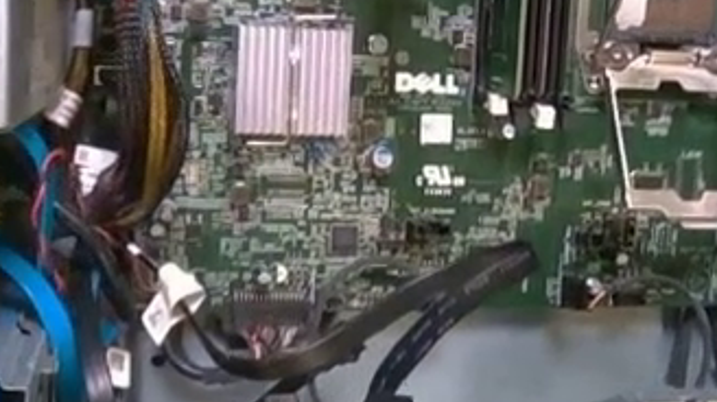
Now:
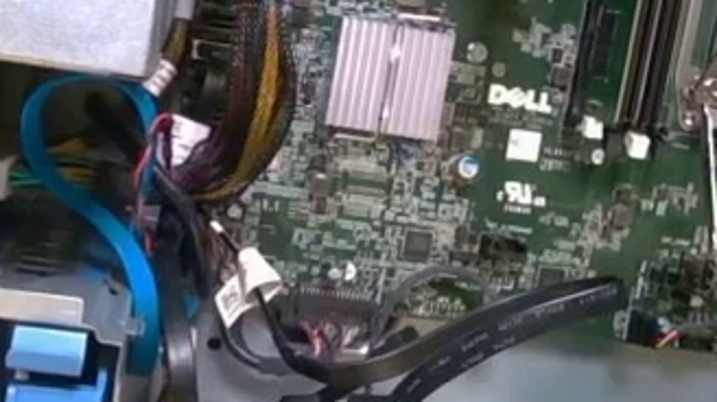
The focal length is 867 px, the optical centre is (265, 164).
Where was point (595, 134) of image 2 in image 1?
[501, 110]
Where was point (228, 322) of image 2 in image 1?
[158, 340]
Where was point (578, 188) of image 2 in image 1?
[495, 164]
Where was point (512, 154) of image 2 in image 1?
[426, 138]
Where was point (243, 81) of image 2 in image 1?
[134, 107]
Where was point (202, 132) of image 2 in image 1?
[109, 158]
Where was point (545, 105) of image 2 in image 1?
[452, 87]
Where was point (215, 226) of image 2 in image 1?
[132, 248]
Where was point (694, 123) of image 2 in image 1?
[599, 86]
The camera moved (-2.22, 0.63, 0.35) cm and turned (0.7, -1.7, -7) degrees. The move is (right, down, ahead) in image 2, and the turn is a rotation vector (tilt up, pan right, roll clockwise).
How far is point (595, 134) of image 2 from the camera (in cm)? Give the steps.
In image 1: (501, 110)
Lens distortion: small
Without the rotation = (501, 110) rotated by (-0.7, 1.7, 7) degrees = (533, 151)
Parallax in x = 533 − 595 = -62 px
Pixels from centre = 533 − 265 = 268 px
Depth = (focal length × move right − pixels from centre × move ahead) ÷ parallax = (867 × (-2.22) − 268 × 0.35) ÷ (-62) = (-1924.74 − 93.8) ÷ (-62) = -2018.54 ÷ (-62) = 32.6 cm
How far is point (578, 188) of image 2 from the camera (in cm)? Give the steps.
In image 1: (495, 164)
Lens distortion: small
Without the rotation = (495, 164) rotated by (-0.7, 1.7, 7) degrees = (520, 204)
Parallax in x = 520 − 578 = -58 px
Pixels from centre = 520 − 265 = 255 px
Depth = (focal length × move right − pixels from centre × move ahead) ÷ parallax = (867 × (-2.22) − 255 × 0.35) ÷ (-58) = (-1924.74 − 89.25) ÷ (-58) = -2013.99 ÷ (-58) = 34.7 cm
